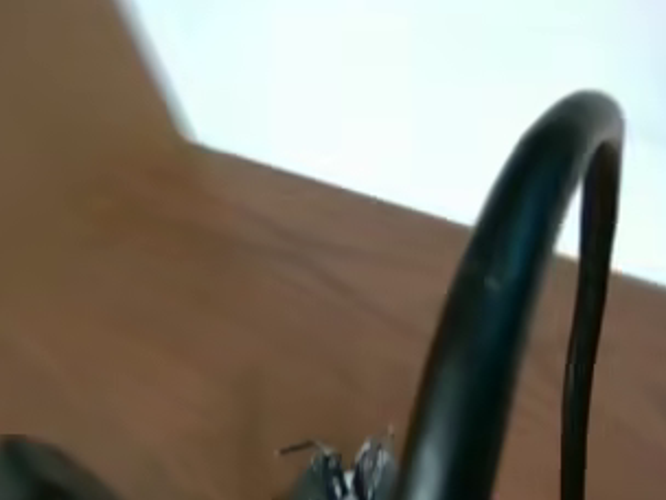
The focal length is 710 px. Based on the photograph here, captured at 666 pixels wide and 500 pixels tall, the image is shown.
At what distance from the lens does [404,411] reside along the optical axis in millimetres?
561

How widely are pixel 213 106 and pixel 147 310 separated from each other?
287mm

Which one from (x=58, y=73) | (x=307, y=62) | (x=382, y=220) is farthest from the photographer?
(x=58, y=73)

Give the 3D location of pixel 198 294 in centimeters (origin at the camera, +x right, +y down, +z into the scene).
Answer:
(-14.2, 4.8, 75.4)

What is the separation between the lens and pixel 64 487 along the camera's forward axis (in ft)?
0.91

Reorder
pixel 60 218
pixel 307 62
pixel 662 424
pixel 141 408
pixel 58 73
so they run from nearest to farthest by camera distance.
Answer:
pixel 662 424 → pixel 141 408 → pixel 307 62 → pixel 58 73 → pixel 60 218

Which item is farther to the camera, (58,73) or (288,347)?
(58,73)

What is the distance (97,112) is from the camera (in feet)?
2.86

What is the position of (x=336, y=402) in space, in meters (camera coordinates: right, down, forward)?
(0.003, 0.126, 0.587)

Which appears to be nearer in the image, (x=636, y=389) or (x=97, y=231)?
(x=636, y=389)

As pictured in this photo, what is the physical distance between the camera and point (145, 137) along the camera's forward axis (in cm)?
93.1

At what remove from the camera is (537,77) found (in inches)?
20.00

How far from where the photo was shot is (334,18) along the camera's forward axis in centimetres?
62.8

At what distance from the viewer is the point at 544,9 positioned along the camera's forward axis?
470mm

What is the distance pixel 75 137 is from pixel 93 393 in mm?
335

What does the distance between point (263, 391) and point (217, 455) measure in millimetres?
69

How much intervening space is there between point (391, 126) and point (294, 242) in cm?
17.8

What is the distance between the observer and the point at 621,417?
0.50 m

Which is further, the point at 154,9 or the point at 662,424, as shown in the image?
the point at 154,9

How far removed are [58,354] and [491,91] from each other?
1.678 feet

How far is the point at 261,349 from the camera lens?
661 millimetres

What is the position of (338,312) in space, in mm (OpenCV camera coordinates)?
(5, 59, 669)

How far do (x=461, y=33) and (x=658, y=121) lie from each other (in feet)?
0.52
